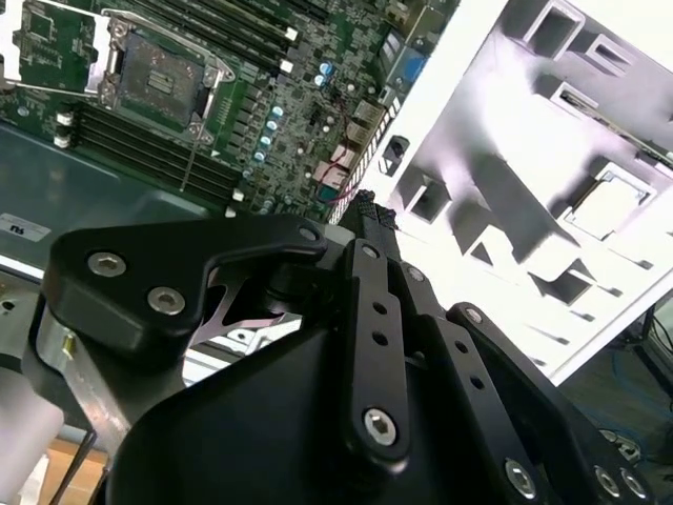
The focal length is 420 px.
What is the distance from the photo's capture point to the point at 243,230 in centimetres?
10.2

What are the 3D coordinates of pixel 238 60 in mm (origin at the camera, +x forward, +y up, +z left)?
(314, 144, 73)

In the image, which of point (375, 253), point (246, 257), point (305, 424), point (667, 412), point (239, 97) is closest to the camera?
point (305, 424)

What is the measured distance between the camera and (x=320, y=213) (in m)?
0.374

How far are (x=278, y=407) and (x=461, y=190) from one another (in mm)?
346

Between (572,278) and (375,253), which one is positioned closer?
(375,253)

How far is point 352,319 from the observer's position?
0.085 metres

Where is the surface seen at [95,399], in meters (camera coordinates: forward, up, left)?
(0.070, -0.025, 0.041)

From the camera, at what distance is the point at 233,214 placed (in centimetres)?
36.8

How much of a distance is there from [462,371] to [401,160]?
0.431ft

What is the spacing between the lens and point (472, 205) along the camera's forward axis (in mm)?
385

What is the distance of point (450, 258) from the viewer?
1.393ft

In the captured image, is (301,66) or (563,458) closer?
(563,458)

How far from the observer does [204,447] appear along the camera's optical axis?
0.181 ft

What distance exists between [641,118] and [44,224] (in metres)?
0.464

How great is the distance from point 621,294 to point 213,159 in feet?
1.433

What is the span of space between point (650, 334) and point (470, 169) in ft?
3.697

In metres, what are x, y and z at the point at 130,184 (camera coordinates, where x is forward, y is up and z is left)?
(0.362, 0.057, 0.178)

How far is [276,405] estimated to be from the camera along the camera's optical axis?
6.6 centimetres

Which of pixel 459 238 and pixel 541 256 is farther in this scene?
pixel 459 238

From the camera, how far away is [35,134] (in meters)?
0.352

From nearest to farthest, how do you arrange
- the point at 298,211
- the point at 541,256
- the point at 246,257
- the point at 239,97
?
the point at 246,257 → the point at 541,256 → the point at 239,97 → the point at 298,211

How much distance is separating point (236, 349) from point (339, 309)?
18.7cm
